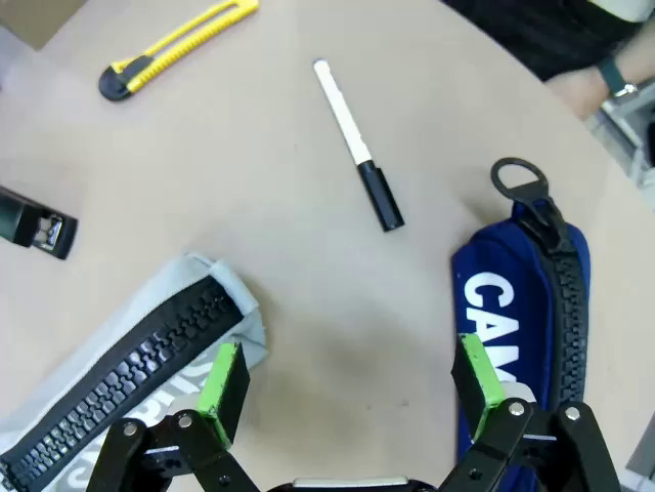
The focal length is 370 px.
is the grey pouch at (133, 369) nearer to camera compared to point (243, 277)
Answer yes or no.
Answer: Yes.
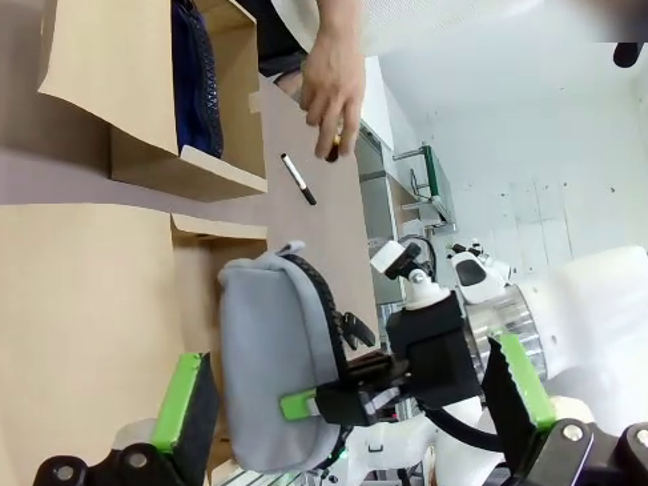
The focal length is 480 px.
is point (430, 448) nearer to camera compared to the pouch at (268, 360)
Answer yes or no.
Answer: No.
